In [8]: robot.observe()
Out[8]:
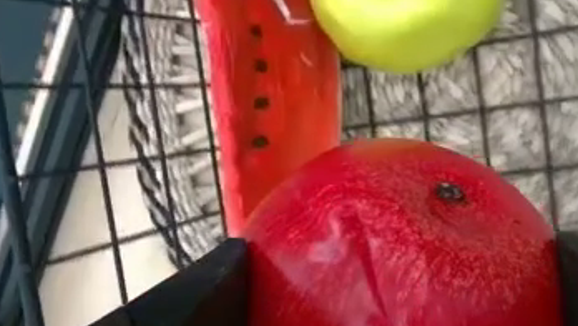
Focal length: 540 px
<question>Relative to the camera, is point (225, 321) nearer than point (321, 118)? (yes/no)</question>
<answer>Yes</answer>
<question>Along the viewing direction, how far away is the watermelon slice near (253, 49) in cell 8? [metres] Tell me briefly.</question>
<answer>I'd estimate 0.210 meters.</answer>
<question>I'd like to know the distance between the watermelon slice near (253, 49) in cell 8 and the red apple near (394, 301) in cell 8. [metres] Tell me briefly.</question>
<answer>Roughly 0.142 meters.</answer>
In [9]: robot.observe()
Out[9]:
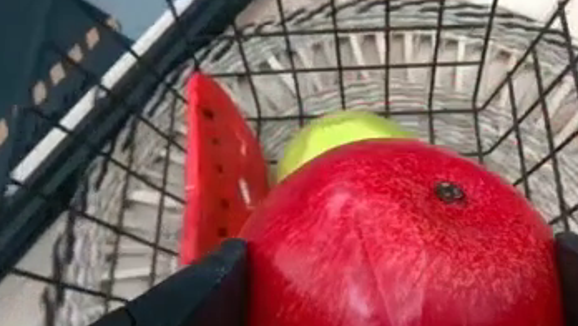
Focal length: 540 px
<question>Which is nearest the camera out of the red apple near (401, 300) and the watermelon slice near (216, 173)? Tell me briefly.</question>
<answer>Closer: the red apple</answer>
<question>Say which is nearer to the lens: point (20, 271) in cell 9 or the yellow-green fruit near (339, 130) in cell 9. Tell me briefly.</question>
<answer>It looks like the yellow-green fruit near (339, 130) in cell 9 is nearer.</answer>
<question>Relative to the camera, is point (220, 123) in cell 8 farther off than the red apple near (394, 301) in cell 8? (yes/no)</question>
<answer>Yes</answer>
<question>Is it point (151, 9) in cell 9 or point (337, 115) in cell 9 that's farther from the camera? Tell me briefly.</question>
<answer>point (151, 9) in cell 9</answer>
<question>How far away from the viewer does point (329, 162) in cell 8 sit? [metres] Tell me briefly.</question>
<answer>Looks like 0.112 meters.</answer>
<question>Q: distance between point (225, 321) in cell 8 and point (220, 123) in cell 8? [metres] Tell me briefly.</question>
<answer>Around 0.122 meters, point to point.</answer>
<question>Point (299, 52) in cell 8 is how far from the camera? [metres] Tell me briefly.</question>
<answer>About 0.224 meters from the camera.</answer>
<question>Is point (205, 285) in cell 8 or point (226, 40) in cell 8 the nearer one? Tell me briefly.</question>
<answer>Going with point (205, 285) in cell 8.</answer>
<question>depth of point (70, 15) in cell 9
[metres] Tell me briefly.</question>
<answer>Roughly 1.457 meters.</answer>
